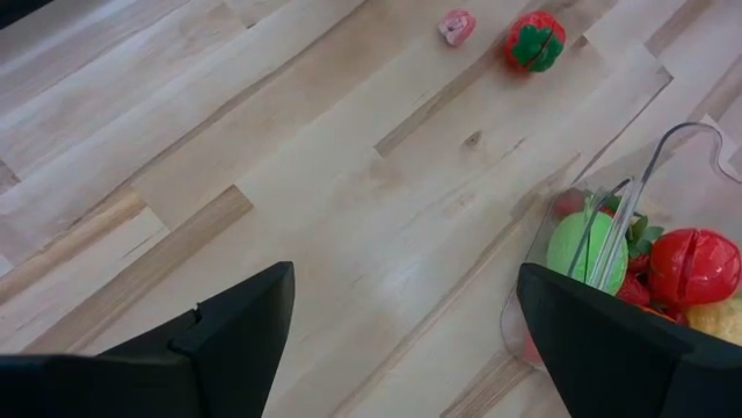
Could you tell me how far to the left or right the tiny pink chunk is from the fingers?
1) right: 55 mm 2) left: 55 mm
1)
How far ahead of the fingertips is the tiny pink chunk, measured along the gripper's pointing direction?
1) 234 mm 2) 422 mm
1)
